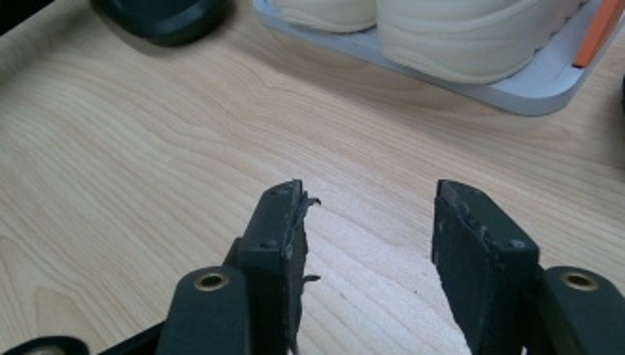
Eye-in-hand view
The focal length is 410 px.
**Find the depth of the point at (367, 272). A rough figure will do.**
18 cm

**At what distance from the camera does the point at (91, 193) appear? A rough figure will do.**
26 cm

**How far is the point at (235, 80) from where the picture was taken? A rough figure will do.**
29 cm

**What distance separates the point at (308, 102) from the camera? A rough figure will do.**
26 cm

